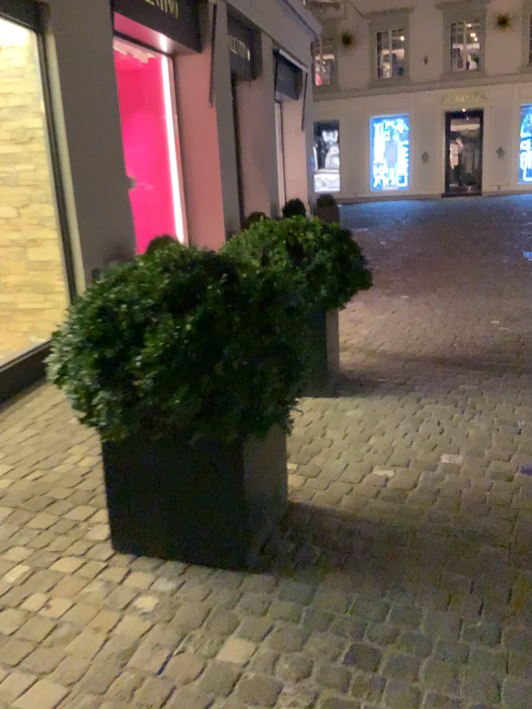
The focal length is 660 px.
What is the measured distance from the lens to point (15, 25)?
13.7ft

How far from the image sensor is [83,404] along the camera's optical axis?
1950 millimetres

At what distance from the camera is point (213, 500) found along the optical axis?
2077 millimetres

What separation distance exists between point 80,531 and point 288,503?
0.77 metres

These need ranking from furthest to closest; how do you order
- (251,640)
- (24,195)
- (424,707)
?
(24,195)
(251,640)
(424,707)

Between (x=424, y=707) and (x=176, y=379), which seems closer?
(x=424, y=707)

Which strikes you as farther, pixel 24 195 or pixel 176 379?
pixel 24 195

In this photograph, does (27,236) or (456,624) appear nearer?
(456,624)

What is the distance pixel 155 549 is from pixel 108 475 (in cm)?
29

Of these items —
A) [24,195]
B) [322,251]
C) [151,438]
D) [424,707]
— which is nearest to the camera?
[424,707]

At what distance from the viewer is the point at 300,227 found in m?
3.65

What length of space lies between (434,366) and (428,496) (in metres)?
1.69

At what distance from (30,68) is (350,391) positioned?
300 centimetres

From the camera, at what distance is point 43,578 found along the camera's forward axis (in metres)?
2.17

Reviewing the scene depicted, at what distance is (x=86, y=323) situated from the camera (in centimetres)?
196

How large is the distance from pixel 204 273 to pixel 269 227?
1603 mm

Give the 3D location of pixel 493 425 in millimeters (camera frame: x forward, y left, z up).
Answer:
(3237, -1110, -348)

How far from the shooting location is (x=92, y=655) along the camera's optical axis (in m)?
1.81

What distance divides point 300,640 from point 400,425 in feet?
5.29

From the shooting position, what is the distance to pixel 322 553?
2.24 metres

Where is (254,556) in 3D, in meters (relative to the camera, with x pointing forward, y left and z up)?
(2.20, 0.04, -0.66)

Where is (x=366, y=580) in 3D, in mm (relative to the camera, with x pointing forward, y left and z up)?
(2095, -314, -711)

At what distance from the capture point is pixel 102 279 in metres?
2.16
